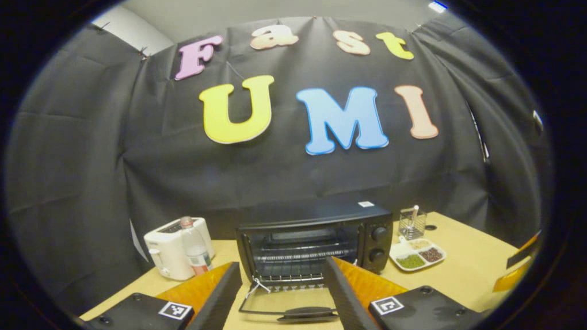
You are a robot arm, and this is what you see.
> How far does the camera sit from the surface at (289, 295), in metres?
approximately 0.340 metres
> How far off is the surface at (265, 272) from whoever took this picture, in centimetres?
approximately 41.0 centimetres
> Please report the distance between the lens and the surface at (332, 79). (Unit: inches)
approximately 30.6 inches
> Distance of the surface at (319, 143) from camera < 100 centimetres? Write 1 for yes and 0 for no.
1
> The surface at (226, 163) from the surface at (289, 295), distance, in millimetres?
approximately 617 millimetres
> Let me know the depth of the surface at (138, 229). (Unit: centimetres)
approximately 71.0 centimetres
